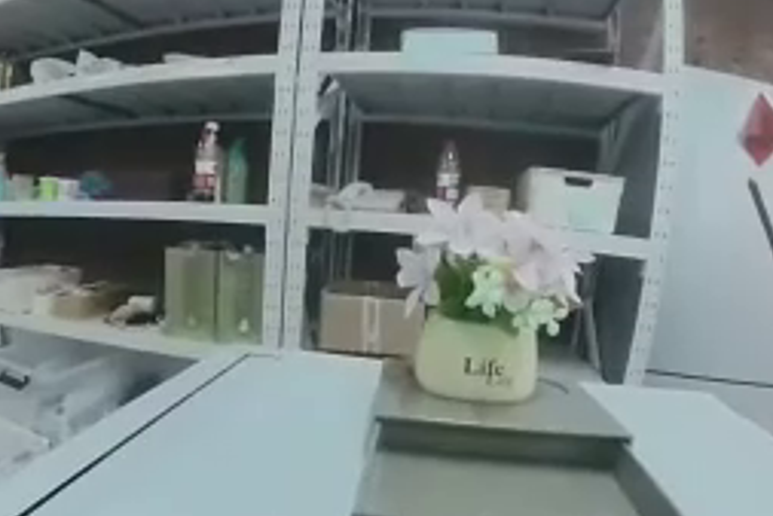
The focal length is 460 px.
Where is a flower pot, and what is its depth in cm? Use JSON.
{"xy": [465, 358], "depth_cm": 43.3}
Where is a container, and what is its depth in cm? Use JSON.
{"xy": [578, 203], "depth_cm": 107.9}
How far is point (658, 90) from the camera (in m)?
0.947
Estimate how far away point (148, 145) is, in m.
1.984
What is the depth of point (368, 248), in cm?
183.9
